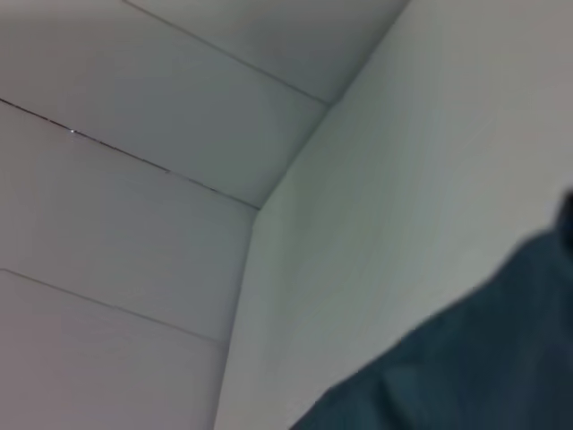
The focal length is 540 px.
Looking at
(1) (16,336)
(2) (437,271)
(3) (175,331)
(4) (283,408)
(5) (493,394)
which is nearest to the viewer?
(5) (493,394)

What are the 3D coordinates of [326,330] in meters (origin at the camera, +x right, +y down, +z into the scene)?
(0.044, 0.145, 0.694)

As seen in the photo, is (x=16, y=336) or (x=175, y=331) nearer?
(x=16, y=336)

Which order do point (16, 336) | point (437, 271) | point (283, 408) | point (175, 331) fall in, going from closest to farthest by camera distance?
1. point (437, 271)
2. point (283, 408)
3. point (16, 336)
4. point (175, 331)

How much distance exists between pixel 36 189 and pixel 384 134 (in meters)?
0.753

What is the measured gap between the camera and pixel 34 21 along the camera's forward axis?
1.025m

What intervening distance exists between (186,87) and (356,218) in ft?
1.754

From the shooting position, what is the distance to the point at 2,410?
2.904 feet

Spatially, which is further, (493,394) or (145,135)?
(145,135)

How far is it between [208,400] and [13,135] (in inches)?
27.31

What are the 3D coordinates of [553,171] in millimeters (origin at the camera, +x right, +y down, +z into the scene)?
(197, -34, 413)

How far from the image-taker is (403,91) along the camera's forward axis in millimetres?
768

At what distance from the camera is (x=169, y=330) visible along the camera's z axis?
3.553 feet

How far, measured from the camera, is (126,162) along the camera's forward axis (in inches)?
49.52

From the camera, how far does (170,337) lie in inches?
42.40

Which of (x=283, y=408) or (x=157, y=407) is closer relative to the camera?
(x=283, y=408)

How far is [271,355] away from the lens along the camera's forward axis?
2.801 ft

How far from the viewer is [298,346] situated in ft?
2.494

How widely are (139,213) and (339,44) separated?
56.6 cm

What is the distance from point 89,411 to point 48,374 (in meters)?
0.096

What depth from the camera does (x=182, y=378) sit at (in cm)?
103.9

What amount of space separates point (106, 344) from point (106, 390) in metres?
0.085

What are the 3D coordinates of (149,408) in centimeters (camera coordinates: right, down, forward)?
(-25.5, 34.5, 98.2)
